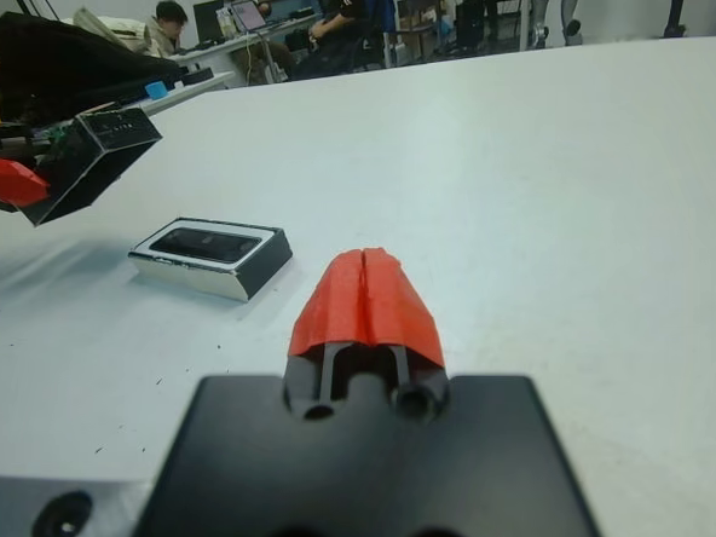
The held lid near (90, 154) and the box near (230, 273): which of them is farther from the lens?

held lid

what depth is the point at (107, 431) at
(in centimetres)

15.6

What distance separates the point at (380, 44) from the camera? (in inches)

106.1

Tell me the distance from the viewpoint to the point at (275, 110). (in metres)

0.629

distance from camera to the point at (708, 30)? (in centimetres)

217.0

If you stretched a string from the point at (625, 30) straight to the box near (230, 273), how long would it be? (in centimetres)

350.3

